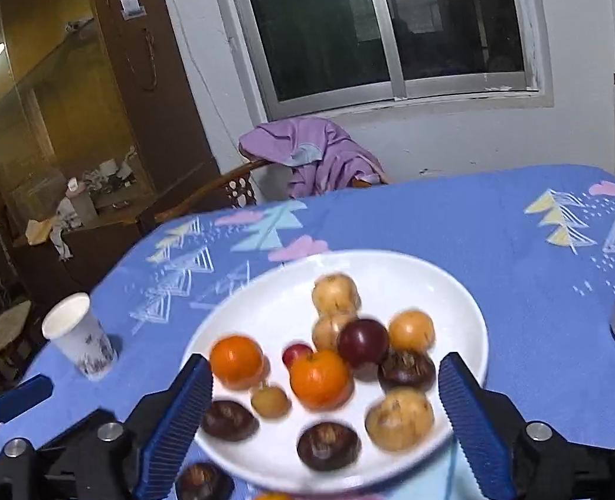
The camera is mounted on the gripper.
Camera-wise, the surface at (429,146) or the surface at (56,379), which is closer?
the surface at (56,379)
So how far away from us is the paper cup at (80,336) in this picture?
around 13.2 in
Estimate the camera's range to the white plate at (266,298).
around 14.9 in
